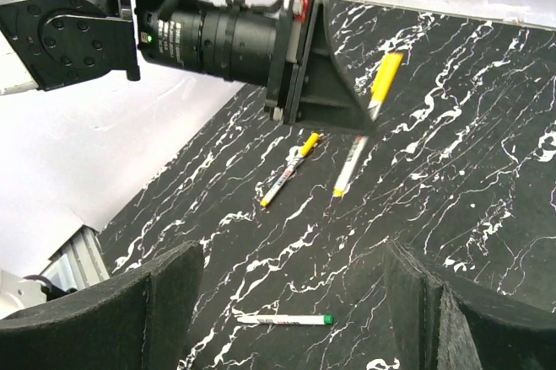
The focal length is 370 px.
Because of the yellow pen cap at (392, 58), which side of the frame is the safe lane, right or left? Left.
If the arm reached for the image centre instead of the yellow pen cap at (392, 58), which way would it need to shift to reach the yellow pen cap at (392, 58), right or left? Right.
